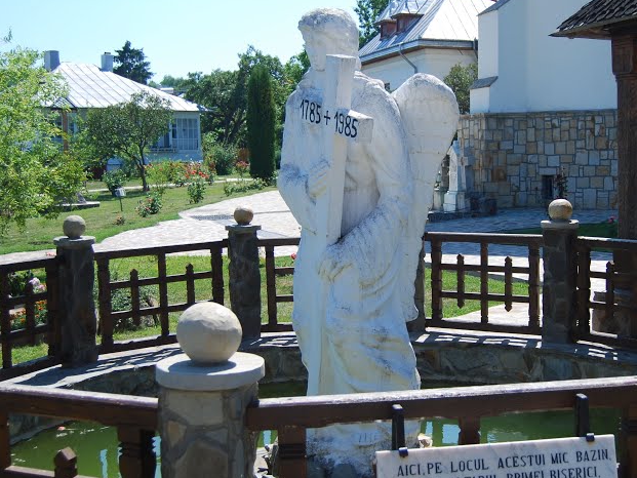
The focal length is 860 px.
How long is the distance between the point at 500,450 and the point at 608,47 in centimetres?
1989

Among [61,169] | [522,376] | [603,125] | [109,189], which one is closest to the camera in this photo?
[522,376]

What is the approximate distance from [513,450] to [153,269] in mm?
12686

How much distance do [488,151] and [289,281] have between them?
11201 mm

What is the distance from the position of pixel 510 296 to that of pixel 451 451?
592 centimetres

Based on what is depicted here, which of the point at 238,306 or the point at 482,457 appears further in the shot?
the point at 238,306

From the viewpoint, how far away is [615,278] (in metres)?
8.02

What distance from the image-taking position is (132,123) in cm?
3934

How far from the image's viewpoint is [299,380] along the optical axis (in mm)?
8714

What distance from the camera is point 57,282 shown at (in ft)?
26.9

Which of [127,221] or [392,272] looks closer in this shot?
[392,272]

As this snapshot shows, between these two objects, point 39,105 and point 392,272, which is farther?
point 39,105

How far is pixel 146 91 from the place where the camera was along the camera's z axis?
1730 inches

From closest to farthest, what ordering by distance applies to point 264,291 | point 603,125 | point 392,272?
point 392,272 → point 264,291 → point 603,125

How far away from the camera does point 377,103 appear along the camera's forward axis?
5.60 metres

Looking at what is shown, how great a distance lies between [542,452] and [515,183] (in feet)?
67.2

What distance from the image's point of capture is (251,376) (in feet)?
9.87

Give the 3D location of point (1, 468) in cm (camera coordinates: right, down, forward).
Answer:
(-124, 90, 350)

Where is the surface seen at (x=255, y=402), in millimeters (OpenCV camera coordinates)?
(-218, 577, 3063)

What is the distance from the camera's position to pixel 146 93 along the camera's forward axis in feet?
135

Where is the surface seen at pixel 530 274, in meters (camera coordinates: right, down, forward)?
(2.15, 0.36, 8.57)

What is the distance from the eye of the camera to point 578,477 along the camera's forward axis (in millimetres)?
3066

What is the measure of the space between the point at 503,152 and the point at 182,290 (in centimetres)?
1210
